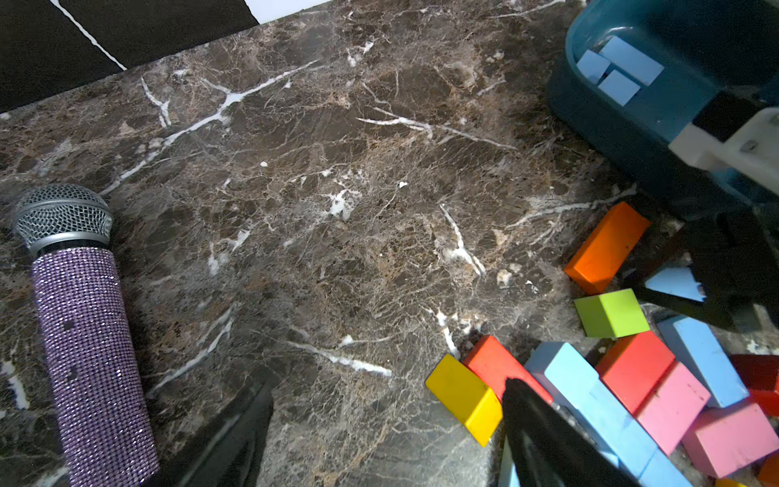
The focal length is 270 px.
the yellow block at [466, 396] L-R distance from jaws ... 0.06 meters to the right.
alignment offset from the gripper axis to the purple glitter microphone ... 0.23 meters to the left and 0.01 meters up.
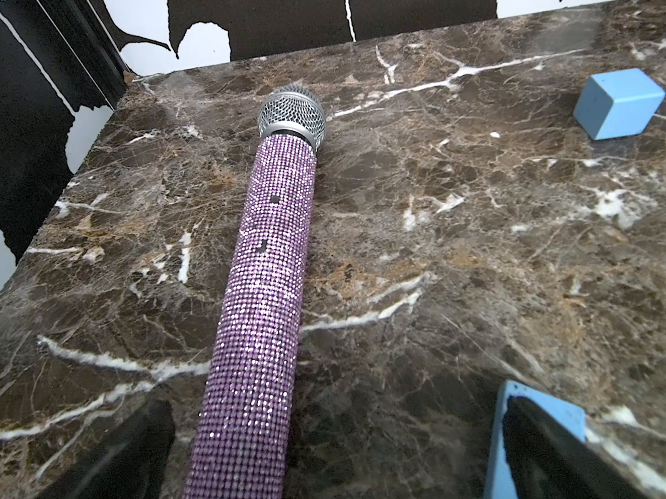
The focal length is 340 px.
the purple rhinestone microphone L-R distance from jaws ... 0.03 meters to the left.
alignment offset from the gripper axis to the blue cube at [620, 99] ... 0.18 meters to the right and 0.06 meters up.
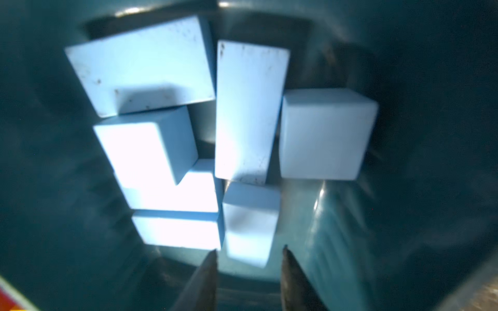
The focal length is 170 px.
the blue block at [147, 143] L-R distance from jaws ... 0.04 meters to the left.
